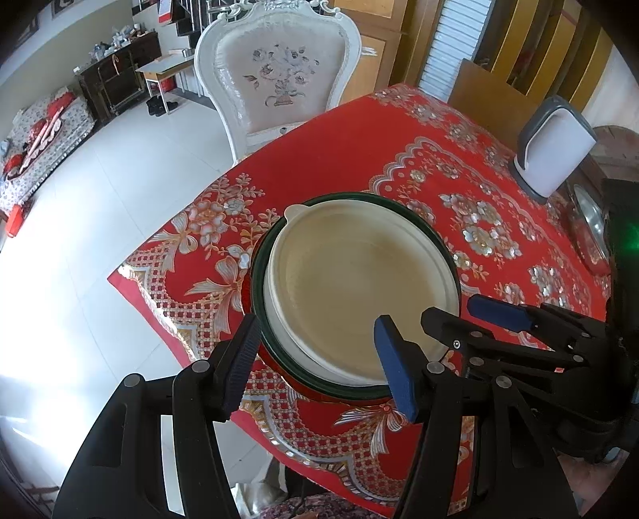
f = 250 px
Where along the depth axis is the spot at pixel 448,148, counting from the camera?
approx. 41.2 centimeters
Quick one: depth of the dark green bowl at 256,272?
approx. 17.8 centimeters
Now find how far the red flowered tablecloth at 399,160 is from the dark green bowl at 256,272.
approx. 32.0 centimeters
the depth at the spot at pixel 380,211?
approx. 20.0 centimeters
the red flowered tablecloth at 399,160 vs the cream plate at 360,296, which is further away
the red flowered tablecloth
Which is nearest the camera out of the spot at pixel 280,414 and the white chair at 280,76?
the spot at pixel 280,414
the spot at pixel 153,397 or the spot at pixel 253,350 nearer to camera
the spot at pixel 153,397
